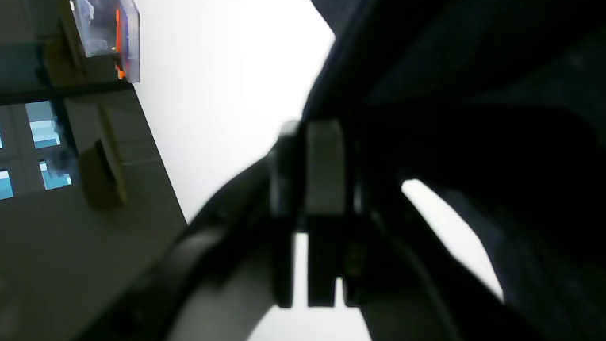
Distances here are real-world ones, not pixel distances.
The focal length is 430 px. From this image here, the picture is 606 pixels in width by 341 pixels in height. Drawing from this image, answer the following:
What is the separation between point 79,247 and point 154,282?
7.110ft

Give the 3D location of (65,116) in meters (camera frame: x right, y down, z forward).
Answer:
(-1.340, -0.300, 2.499)

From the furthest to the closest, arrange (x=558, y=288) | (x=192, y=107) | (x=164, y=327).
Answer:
1. (x=192, y=107)
2. (x=558, y=288)
3. (x=164, y=327)

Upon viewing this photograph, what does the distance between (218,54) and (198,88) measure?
0.259 feet

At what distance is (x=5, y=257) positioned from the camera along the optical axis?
6.155 ft

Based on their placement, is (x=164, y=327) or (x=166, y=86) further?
(x=166, y=86)

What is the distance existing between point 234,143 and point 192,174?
16.9 centimetres

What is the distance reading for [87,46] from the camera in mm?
694

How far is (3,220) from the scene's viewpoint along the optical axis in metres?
1.97

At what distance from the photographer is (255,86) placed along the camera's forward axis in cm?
32.1

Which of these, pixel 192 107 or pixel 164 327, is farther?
pixel 192 107

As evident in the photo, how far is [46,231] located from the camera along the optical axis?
1982 millimetres

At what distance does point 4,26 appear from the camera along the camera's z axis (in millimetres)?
2423

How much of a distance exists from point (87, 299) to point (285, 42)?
1934mm

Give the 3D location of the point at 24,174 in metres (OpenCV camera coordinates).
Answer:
(-1.570, 0.023, 2.490)

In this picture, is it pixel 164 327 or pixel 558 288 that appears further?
pixel 558 288

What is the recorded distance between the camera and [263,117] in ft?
1.05

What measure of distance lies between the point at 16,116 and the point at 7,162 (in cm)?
32.6

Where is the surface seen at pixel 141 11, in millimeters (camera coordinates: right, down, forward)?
(-208, -205, 574)

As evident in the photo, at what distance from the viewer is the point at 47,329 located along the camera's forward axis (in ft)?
5.74

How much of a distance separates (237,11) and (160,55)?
26.0 cm

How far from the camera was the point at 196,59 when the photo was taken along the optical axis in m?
0.43

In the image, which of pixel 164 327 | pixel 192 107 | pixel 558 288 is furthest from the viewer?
pixel 192 107
